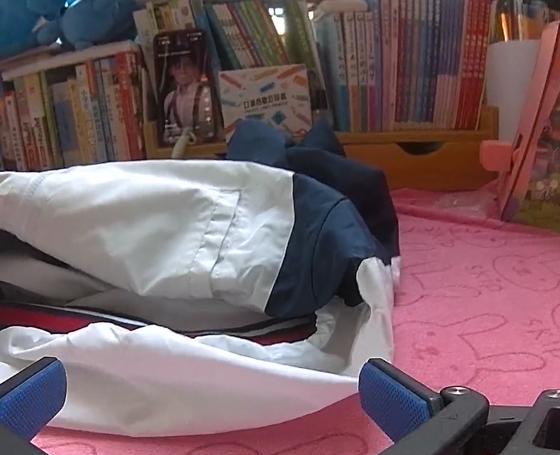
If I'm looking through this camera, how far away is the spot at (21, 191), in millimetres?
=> 287 mm
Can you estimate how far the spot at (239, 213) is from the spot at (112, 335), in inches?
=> 5.8 in
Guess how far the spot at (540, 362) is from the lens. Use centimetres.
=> 24.8 cm
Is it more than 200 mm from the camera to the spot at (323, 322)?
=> Yes
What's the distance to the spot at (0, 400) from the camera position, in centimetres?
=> 8.2 cm
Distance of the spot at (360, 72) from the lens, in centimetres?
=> 58.8 cm
